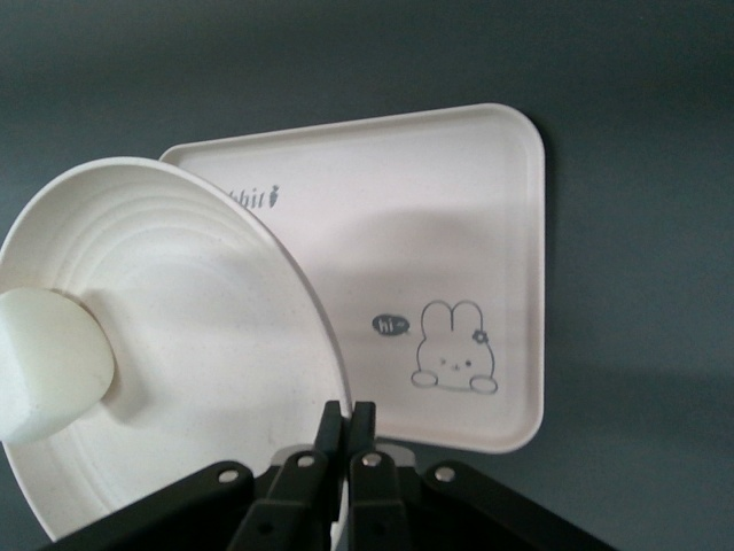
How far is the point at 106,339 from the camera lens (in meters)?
0.205

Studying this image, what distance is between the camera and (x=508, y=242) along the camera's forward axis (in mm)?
272

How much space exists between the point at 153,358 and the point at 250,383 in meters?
0.052

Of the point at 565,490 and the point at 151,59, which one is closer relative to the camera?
the point at 565,490

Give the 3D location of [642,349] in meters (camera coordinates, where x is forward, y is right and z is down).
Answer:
(0.255, 0.158, 0.042)

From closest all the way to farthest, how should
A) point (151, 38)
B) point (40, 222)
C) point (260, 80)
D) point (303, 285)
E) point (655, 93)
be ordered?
point (303, 285) < point (40, 222) < point (655, 93) < point (260, 80) < point (151, 38)

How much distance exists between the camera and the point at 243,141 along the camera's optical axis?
1.084ft

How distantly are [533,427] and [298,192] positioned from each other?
0.223 meters

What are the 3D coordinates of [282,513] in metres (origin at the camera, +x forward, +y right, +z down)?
(0.092, -0.018, 0.049)

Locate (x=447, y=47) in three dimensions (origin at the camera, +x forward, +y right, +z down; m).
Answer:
(0.273, 0.048, -0.142)

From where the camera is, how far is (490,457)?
299 mm

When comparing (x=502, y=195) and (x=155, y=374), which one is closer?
(x=155, y=374)

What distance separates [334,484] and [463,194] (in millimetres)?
200

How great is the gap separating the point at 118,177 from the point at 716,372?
12.26 inches

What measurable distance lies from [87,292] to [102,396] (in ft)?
0.160

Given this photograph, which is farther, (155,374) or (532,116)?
(532,116)

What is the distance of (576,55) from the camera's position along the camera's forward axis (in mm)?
246

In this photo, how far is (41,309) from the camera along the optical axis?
0.186 meters

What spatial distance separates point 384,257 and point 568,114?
140mm

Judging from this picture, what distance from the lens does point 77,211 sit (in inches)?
7.15

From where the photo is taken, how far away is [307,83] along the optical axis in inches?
12.19

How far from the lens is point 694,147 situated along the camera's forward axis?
232 mm

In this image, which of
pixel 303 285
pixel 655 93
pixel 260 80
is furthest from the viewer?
pixel 260 80
